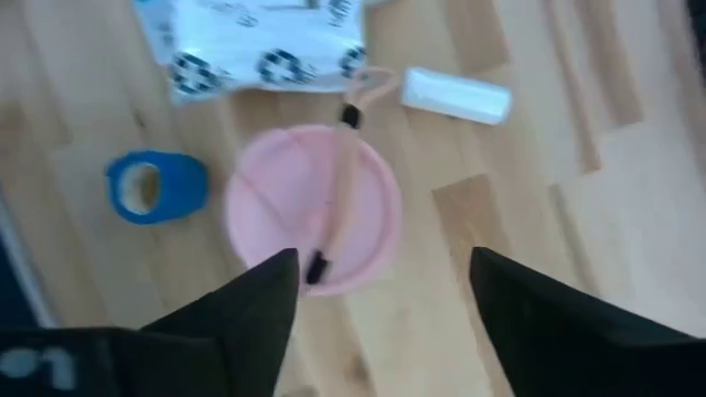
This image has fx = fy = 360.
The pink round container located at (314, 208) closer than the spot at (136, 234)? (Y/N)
Y
